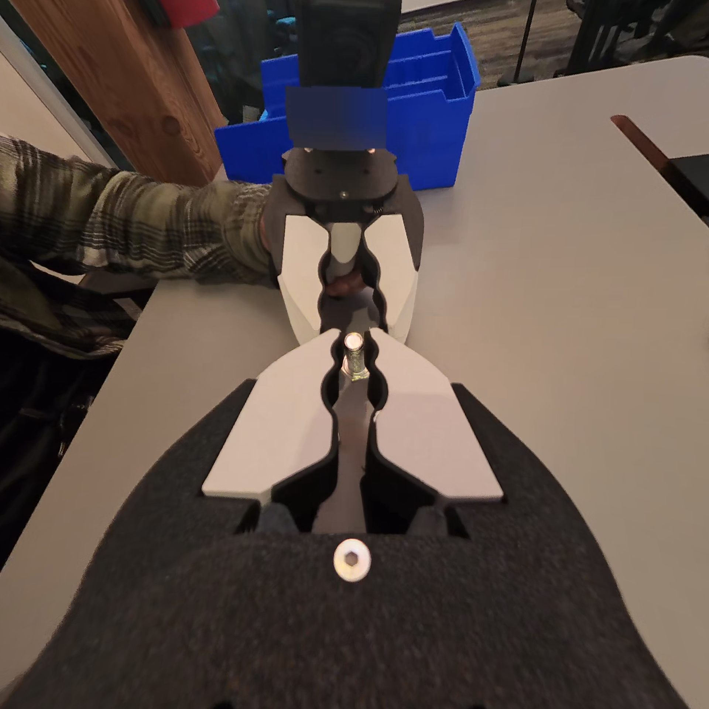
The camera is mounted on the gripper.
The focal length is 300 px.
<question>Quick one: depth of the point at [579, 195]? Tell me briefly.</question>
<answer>The range from the camera to the point at [579, 195] is 329 millimetres.</answer>
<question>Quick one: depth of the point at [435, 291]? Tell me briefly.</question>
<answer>The range from the camera to the point at [435, 291] is 289 millimetres.</answer>
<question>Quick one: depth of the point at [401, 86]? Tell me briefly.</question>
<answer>The range from the camera to the point at [401, 86] is 435 millimetres.</answer>
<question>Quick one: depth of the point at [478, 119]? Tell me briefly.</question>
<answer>The range from the camera to the point at [478, 119] is 451 millimetres.</answer>
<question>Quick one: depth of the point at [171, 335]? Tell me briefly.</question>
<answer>The range from the camera to the point at [171, 335] is 312 millimetres.</answer>
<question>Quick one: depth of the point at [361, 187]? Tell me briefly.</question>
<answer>The range from the camera to the point at [361, 187] is 184 millimetres.</answer>
